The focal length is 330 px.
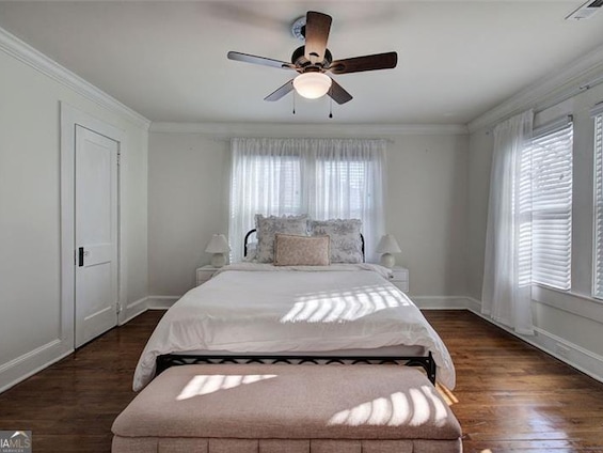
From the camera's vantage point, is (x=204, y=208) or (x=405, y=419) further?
(x=204, y=208)

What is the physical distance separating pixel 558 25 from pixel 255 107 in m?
2.77

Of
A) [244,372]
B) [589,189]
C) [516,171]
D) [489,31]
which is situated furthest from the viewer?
[516,171]

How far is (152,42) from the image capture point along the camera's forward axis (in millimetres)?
2403

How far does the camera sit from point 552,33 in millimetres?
2228

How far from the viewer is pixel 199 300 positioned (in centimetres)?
218

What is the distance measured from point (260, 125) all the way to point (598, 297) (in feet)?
13.0

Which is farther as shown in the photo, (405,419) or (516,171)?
(516,171)

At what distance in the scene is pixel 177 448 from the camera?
138 centimetres

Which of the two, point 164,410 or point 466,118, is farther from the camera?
point 466,118

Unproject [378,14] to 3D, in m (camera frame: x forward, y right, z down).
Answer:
(2.05, 0.48, -1.33)

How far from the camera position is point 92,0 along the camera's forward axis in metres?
1.98

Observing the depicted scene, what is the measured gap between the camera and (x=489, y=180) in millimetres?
3962

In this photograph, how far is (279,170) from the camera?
440 centimetres

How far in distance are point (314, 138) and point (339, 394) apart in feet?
11.6

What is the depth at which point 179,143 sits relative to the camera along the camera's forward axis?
452cm

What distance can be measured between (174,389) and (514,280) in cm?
327

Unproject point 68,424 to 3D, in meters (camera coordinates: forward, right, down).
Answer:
(1.97, -1.38, 1.18)

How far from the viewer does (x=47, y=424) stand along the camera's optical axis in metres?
1.96

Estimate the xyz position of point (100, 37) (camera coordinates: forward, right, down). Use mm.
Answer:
(2363, -1436, -1350)

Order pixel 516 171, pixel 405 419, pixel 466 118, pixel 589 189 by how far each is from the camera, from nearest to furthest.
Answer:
pixel 405 419
pixel 589 189
pixel 516 171
pixel 466 118

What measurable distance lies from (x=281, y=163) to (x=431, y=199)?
2149 mm

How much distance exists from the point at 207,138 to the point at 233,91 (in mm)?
1346
